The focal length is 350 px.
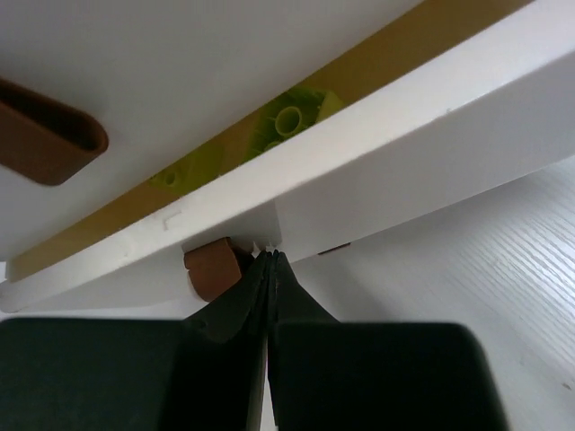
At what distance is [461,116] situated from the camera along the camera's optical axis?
7.4 centimetres

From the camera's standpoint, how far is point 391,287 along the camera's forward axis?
0.712ft

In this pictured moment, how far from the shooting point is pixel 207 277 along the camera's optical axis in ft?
0.405

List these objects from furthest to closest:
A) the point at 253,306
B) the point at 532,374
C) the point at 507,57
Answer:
the point at 532,374 → the point at 253,306 → the point at 507,57

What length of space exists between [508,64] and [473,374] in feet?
0.204

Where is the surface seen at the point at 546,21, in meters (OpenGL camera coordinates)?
(0.047, 0.036, -0.063)

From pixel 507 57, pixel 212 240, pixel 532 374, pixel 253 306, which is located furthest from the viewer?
pixel 532 374

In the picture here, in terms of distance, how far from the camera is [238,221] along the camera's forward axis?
103 mm

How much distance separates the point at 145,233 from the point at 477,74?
9.8cm

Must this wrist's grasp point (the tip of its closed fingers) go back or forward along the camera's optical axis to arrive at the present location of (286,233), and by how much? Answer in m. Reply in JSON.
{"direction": "back", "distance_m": 0.024}

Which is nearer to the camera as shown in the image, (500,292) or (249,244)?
(249,244)

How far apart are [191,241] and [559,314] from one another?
0.596ft

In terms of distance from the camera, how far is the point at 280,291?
0.324 ft

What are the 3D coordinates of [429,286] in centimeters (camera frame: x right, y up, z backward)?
(8.3, -3.9, -20.6)

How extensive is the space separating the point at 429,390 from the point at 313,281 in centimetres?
21.7

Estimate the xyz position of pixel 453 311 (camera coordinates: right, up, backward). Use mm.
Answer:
(93, -51, -197)

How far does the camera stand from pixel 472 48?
6.7cm

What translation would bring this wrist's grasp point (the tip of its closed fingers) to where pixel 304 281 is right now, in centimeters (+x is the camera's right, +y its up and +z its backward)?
(1.8, -2.6, -9.9)

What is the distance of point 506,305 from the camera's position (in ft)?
0.608

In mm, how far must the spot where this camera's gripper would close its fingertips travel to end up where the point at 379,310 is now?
101

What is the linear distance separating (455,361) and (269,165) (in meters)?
0.067

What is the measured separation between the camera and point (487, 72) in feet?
0.222

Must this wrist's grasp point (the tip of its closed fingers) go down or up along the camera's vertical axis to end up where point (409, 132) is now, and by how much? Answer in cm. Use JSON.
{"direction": "up", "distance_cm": 3.6}

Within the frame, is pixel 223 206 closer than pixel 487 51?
No

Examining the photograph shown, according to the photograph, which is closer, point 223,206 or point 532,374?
point 223,206

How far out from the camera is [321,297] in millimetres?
240
